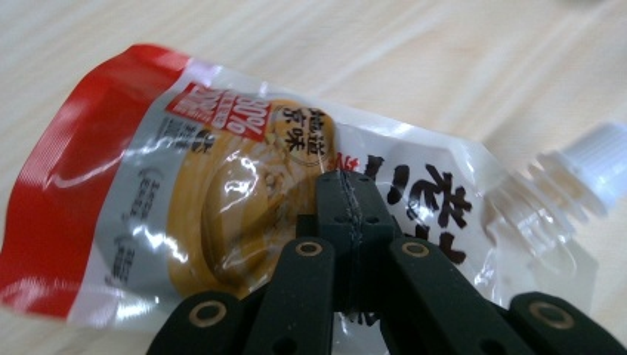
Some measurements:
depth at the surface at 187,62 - 4.5 in
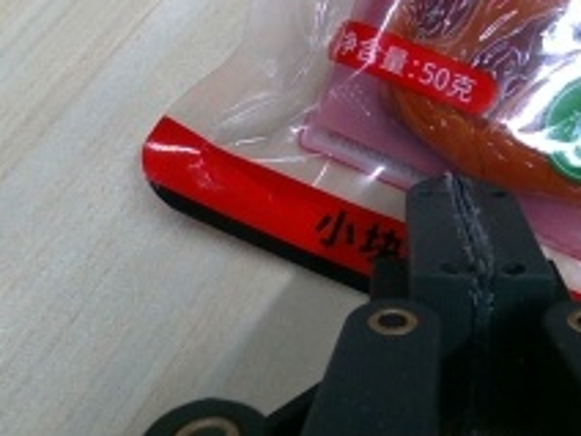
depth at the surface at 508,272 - 2.7 in
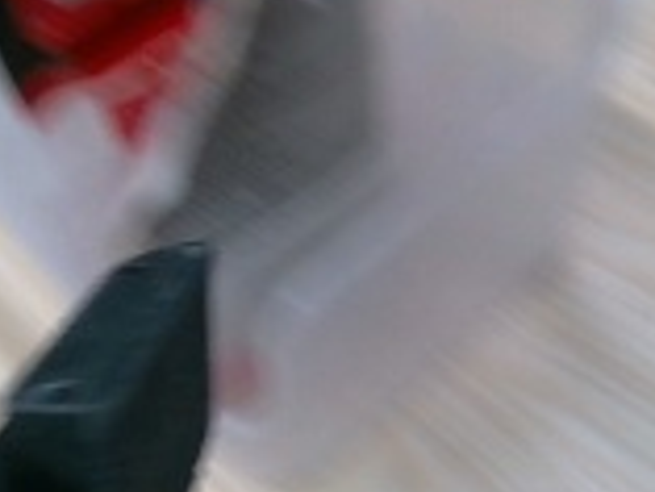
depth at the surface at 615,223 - 11.4 in
